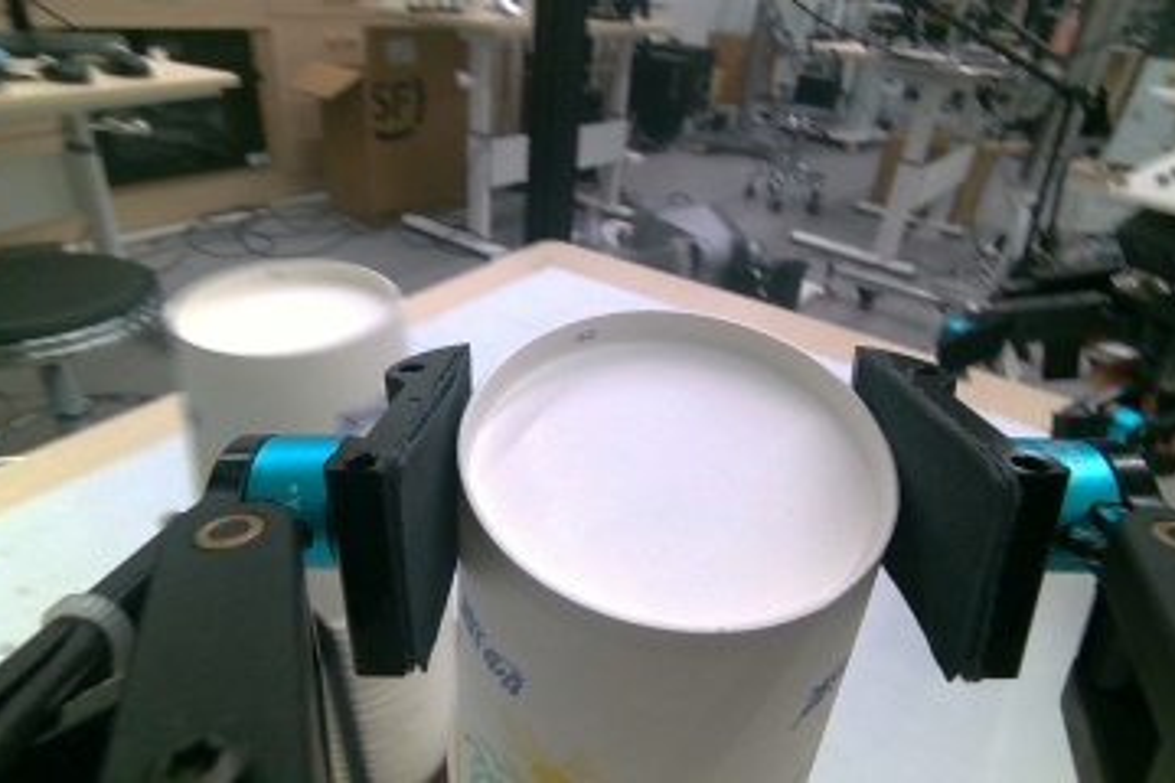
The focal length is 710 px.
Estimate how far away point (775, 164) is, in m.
3.60
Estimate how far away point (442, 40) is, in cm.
238.6
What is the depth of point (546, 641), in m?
0.07
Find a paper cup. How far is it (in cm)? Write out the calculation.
Position in the image: (677, 464)
Edges: (461, 544), (879, 557)
Apparent span = √((879 − 461)² + (557 − 544)²) = 418 px
Real span ≈ 4.6 cm
Distance = focal length × real span / apparent span = 710 × 4.6 / 418 = 7.8 cm
